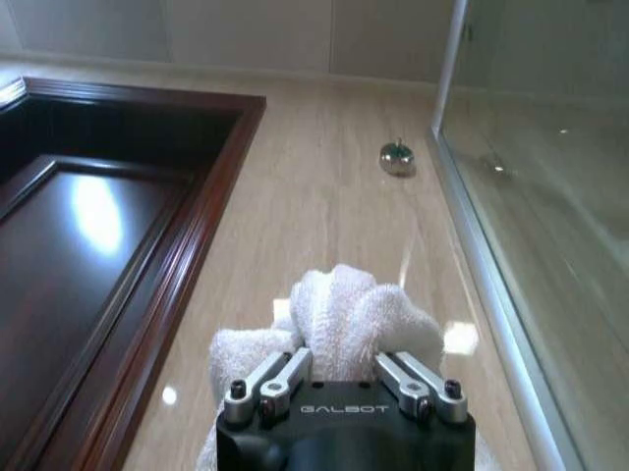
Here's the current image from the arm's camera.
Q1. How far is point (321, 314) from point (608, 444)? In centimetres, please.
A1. 37.4 centimetres

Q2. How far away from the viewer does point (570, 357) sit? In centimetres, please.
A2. 40.3 centimetres

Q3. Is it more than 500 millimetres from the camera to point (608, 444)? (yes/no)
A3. no

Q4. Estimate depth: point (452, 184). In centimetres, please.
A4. 72.2 centimetres

